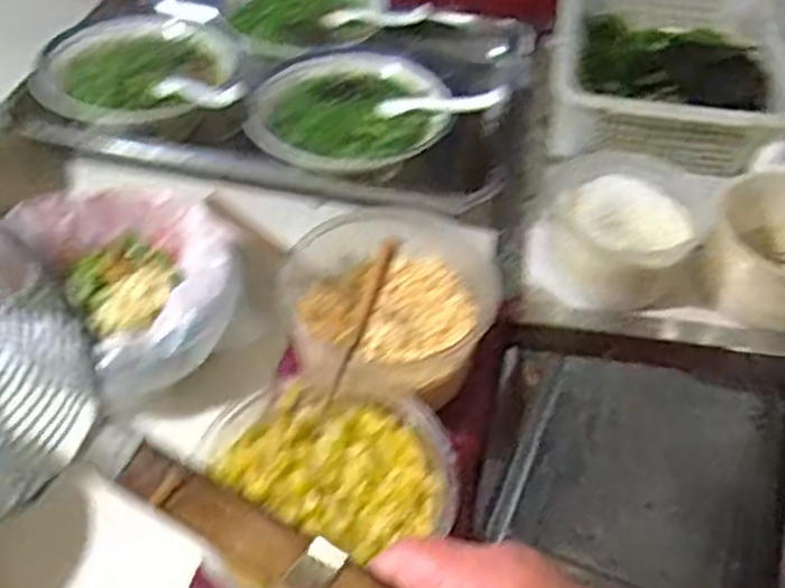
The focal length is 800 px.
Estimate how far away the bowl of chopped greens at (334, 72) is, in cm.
76.3
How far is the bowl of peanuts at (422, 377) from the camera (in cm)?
60.2
